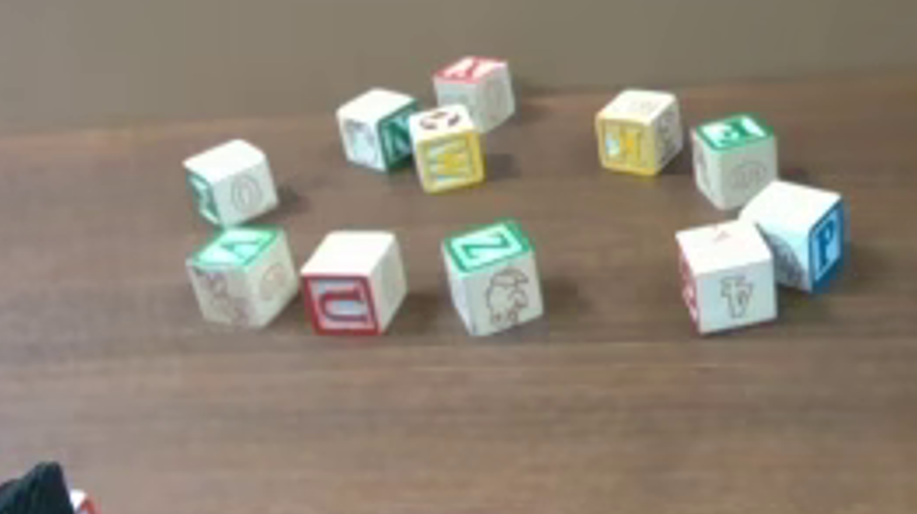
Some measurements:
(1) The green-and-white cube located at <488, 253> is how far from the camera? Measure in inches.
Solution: It's roughly 17.3 in from the lens.
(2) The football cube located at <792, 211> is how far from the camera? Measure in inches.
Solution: It's roughly 17.3 in from the lens.
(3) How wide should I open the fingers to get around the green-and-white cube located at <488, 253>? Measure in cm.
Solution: Somewhere near 3.5 cm.
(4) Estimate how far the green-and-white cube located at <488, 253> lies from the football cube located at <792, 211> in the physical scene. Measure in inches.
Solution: They're about 4.7 in apart.
